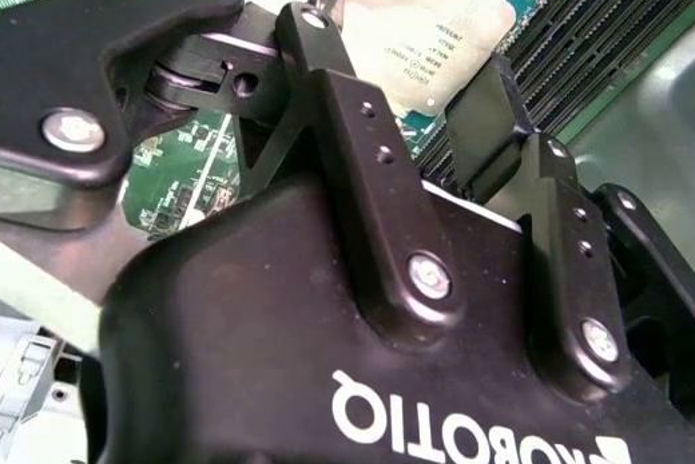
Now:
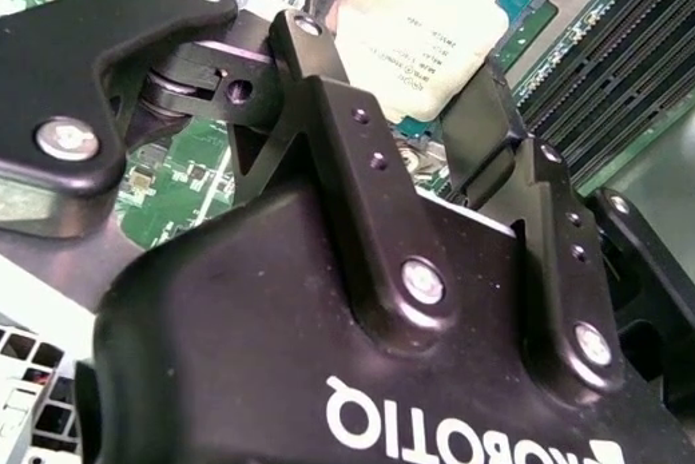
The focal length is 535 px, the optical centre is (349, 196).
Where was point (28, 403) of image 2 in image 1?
[44, 355]
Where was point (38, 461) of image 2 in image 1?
[61, 395]
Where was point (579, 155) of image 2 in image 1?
[547, 112]
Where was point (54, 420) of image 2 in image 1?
[69, 371]
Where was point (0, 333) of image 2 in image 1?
hidden
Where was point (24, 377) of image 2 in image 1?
[39, 333]
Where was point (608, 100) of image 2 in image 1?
[572, 59]
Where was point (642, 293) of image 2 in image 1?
on the gripper
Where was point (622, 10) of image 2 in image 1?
out of view
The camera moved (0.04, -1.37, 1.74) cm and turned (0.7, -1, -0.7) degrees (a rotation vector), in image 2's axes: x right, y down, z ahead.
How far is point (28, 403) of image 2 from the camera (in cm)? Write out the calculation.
Same point in image 1: (44, 355)
Lens distortion: small
With the camera's turn undone = (44, 355) rotated by (-0.7, 1, 0.7) degrees = (53, 357)
Parallax in y = 357 - 403 = -46 px
Pixels from centre = 357 - 196 = 161 px
Depth = (focal length · move down - pixels from centre · move ahead) / parallax = (535 · (-1.37) - 161 · 1.74) / (-46) = (-732.95 - 280.14) / (-46) = -1013.09 / (-46) = 22.0 cm
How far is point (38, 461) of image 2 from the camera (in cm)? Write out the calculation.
Same point in image 1: (61, 395)
Lens distortion: small
With the camera's turn undone = (61, 395) rotated by (-0.7, 1, 0.7) degrees = (69, 397)
Parallax in y = 397 - 461 = -64 px
Pixels from centre = 397 - 196 = 201 px
Depth = (focal length · move down - pixels from centre · move ahead) / parallax = (535 · (-1.37) - 201 · 1.74) / (-64) = (-732.95 - 349.74) / (-64) = -1082.69 / (-64) = 16.9 cm
